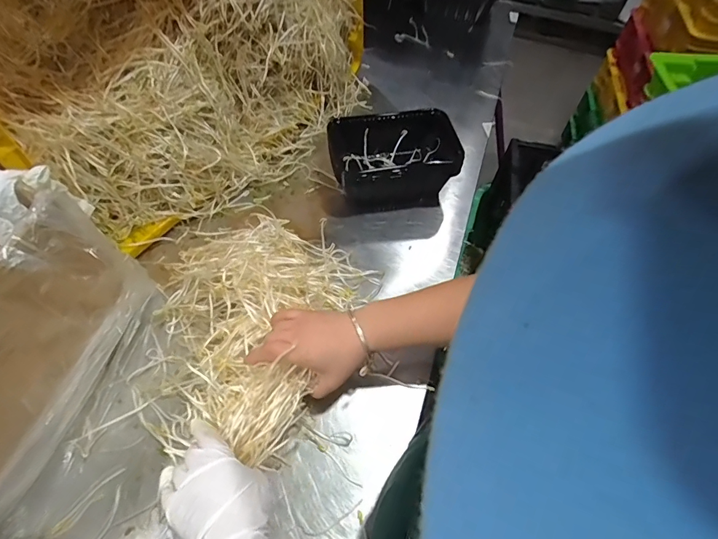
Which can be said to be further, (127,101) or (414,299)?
(127,101)

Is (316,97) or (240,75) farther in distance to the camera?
(316,97)

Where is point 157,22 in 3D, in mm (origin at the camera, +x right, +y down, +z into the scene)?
(-265, -324, 545)

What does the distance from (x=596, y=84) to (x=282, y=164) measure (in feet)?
4.542

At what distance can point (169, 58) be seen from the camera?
1.815 feet

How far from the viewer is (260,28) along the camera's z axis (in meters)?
0.608

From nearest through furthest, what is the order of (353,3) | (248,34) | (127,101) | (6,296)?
1. (6,296)
2. (127,101)
3. (248,34)
4. (353,3)

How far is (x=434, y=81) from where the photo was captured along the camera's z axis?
819 millimetres

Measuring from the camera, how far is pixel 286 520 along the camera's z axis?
417 millimetres

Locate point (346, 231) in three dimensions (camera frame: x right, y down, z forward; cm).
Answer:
(-1.8, -5.5, 60.4)

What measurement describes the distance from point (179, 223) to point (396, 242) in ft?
1.021

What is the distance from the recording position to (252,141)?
2.136 ft

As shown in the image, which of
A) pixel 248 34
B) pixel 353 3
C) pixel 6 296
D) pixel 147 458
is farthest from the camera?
pixel 353 3

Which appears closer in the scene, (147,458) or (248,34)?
(147,458)

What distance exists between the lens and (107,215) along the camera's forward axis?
1.786 feet

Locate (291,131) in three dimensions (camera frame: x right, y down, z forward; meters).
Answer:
(-0.113, -0.232, 0.699)

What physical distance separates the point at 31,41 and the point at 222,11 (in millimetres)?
229

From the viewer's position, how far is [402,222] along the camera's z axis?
0.629 m

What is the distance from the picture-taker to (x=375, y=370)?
0.501 metres

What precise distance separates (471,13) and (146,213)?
0.817 meters

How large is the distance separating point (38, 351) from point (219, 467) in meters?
0.200

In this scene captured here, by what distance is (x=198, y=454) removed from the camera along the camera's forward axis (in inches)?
14.65

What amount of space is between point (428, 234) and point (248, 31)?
0.400m
